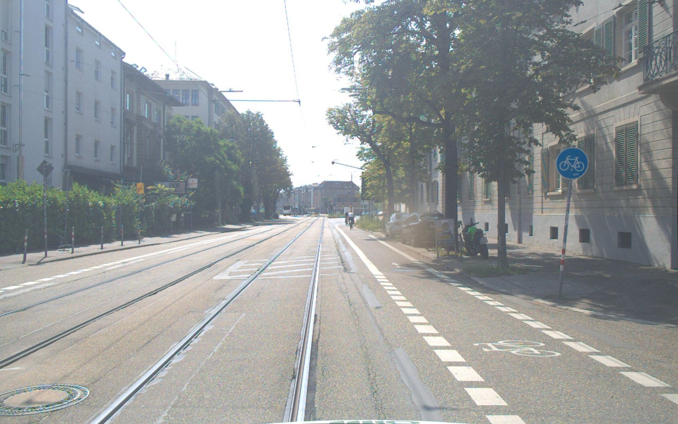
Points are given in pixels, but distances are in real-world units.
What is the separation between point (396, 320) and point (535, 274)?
7.17m

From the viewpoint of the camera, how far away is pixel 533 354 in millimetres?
6386

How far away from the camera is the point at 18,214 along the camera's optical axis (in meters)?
20.6

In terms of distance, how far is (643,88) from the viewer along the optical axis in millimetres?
14265

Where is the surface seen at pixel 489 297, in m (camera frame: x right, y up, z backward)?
(2.81, -1.65, -11.06)

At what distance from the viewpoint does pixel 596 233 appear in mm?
18415

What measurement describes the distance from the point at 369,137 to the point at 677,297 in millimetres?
27867

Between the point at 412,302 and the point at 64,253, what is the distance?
15.9 m

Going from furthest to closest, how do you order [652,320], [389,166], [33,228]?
[389,166] > [33,228] > [652,320]

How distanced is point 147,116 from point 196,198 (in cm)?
1054

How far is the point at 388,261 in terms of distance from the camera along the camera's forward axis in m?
18.4

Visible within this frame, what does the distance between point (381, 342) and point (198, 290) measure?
537 centimetres

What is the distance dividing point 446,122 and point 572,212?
5467 mm

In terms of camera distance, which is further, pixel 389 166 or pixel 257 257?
pixel 389 166

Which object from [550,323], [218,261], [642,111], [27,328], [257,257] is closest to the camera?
[27,328]

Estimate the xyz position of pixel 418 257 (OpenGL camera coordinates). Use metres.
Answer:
(2.70, -1.67, -20.70)

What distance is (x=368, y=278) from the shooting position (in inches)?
528

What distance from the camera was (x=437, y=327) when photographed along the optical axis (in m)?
7.85

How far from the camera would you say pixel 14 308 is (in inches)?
360

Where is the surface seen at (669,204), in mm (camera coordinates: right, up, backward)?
(8304, 97, -14564)

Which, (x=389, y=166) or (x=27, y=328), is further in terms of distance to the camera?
(x=389, y=166)

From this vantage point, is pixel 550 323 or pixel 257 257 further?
pixel 257 257

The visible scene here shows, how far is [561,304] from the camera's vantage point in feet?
34.8
